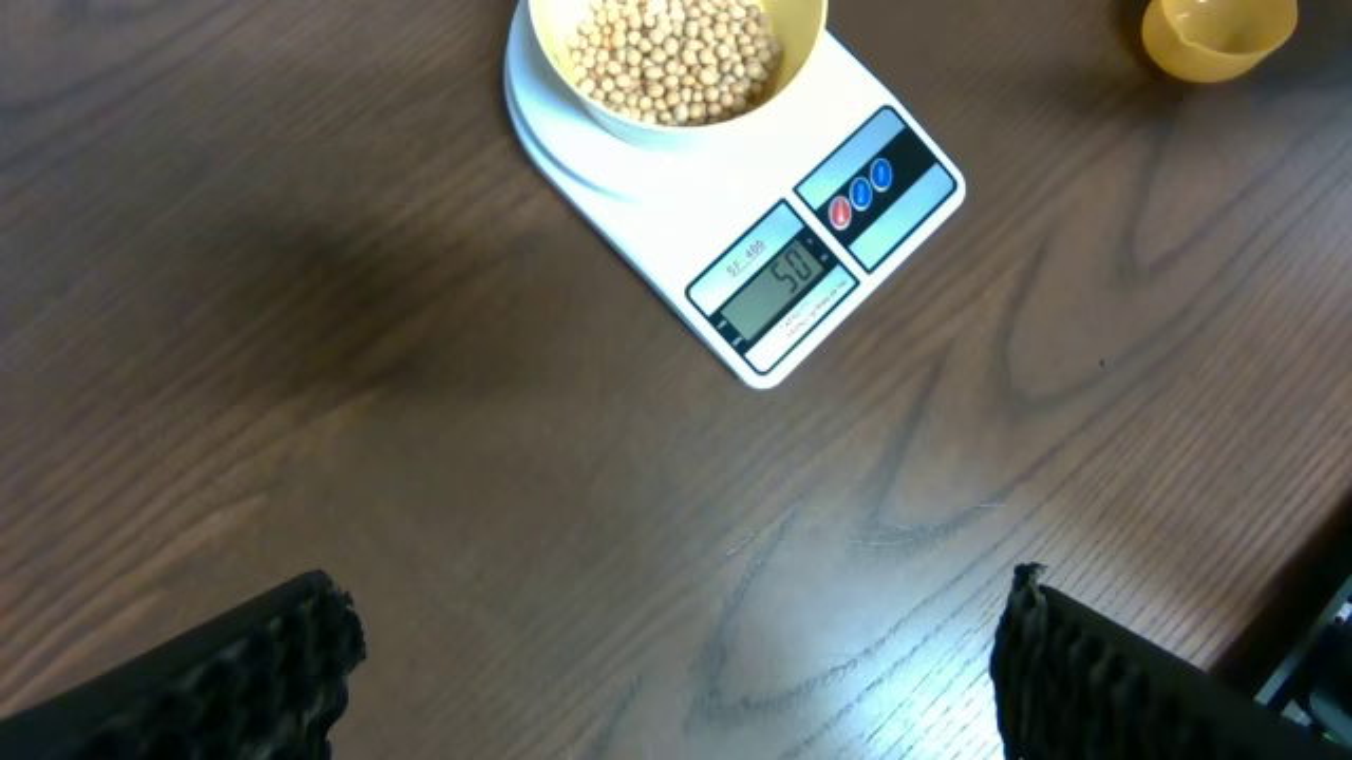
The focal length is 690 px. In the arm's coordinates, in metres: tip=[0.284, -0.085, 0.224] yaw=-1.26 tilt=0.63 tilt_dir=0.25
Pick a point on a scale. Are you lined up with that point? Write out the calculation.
Scale: at (767, 224)
Spot straight below the gripper: (658, 536)
Error right in the image ≈ 0.050 m
Error up in the image ≈ 0.146 m
Image right, in the arm's axes = (cos(yaw), sin(yaw)) = (cos(-1.26), sin(-1.26)) = (0.306, -0.952)
Image up, in the arm's axes = (-sin(yaw), cos(yaw)) = (0.952, 0.306)
Move = error right · image right + error up · image up = 0.050 · (0.306, -0.952) + 0.146 · (0.952, 0.306) = (0.154, -0.003) m
New position = tip + move = (0.284, -0.085) + (0.154, -0.003) = (0.438, -0.088) m
Length of the move = √(0.154² + (-0.003)²) = 0.154 m
Lined up (within 0.02 m)? 0.154 ≥ 0.02, so no
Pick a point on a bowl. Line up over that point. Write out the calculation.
Bowl: at (645, 136)
Spot straight below the gripper: (658, 536)
Error right in the image ≈ -0.008 m
Error up in the image ≈ 0.163 m
Image right, in the arm's axes = (cos(yaw), sin(yaw)) = (cos(-1.26), sin(-1.26)) = (0.306, -0.952)
Image up, in the arm's axes = (-sin(yaw), cos(yaw)) = (0.952, 0.306)
Move = error right · image right + error up · image up = -0.008 · (0.306, -0.952) + 0.163 · (0.952, 0.306) = (0.153, 0.057) m
New position = tip + move = (0.284, -0.085) + (0.153, 0.057) = (0.437, -0.028) m
Length of the move = √(0.153² + 0.057²) = 0.163 m
Lined up already (within 0.02 m)? 0.163 ≥ 0.02, so no
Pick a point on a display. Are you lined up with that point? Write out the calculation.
Display: at (791, 273)
Spot straight below the gripper: (658, 536)
Error right in the image ≈ 0.062 m
Error up in the image ≈ 0.123 m
Image right, in the arm's axes = (cos(yaw), sin(yaw)) = (cos(-1.26), sin(-1.26)) = (0.306, -0.952)
Image up, in the arm's axes = (-sin(yaw), cos(yaw)) = (0.952, 0.306)
Move = error right · image right + error up · image up = 0.062 · (0.306, -0.952) + 0.123 · (0.952, 0.306) = (0.136, -0.021) m
New position = tip + move = (0.284, -0.085) + (0.136, -0.021) = (0.420, -0.106) m
Length of the move = √(0.136² + (-0.021)²) = 0.138 m
Lined up (within 0.02 m)? 0.138 ≥ 0.02, so no
